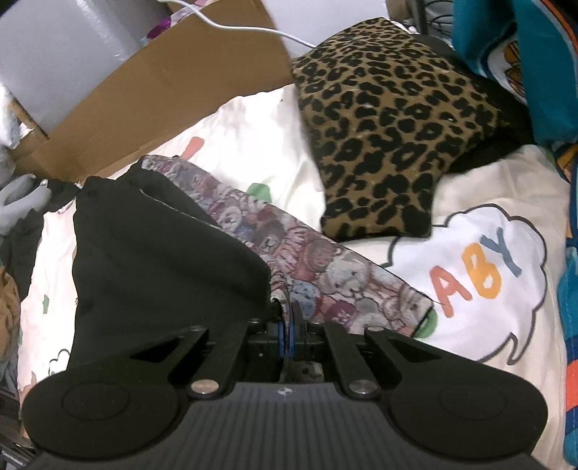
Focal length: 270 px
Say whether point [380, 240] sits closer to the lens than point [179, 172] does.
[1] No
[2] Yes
[2] Yes
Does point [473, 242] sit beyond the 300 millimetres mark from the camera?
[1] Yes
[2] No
[2] No
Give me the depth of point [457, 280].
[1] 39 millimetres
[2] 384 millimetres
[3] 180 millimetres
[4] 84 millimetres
[3] 180 millimetres
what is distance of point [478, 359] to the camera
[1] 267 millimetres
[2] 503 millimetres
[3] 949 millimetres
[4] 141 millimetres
[4] 141 millimetres
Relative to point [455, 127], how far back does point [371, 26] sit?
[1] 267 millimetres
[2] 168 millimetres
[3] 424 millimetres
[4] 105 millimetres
[4] 105 millimetres
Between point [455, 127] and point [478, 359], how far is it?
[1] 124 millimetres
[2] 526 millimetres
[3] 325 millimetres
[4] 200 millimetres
[4] 200 millimetres
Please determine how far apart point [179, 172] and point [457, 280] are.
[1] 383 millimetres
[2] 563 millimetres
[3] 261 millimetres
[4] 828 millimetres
[1] 383 millimetres
